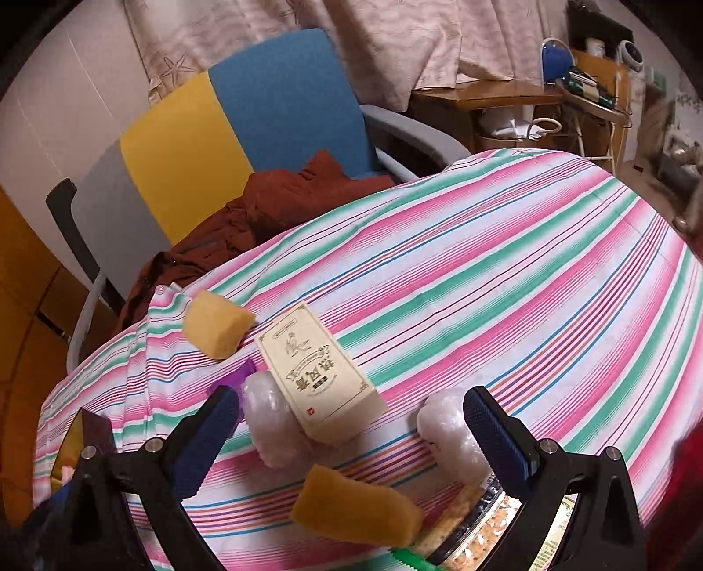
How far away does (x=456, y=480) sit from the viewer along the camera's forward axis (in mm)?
145

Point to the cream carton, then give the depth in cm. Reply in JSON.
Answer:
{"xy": [321, 374], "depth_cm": 17.0}

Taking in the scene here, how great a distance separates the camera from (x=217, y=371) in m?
0.25

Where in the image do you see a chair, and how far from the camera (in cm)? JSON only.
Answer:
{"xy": [273, 119], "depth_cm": 62.6}

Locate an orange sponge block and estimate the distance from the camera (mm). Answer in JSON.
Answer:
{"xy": [356, 510], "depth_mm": 110}

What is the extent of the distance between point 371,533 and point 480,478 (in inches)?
2.82

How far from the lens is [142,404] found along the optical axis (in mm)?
253

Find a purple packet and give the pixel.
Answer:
(240, 378)

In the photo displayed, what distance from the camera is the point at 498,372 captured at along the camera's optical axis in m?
0.18

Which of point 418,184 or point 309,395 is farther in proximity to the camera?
point 418,184

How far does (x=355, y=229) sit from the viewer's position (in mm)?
308

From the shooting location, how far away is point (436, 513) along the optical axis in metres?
0.14

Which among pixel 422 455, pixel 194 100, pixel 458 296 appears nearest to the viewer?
pixel 422 455

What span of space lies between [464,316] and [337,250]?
156mm

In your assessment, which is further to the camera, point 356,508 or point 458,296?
point 458,296

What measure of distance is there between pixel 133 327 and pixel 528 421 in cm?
56.7

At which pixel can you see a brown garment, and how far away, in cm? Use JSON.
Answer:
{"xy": [264, 207], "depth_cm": 36.8}

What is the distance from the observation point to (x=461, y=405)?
0.15 m

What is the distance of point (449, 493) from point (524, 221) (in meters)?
0.28

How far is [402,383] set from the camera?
200 mm

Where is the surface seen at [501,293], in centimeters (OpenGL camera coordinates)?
(13.6, 1.3, -21.7)

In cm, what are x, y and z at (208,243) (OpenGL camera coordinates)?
(-38.7, 17.7, -65.1)
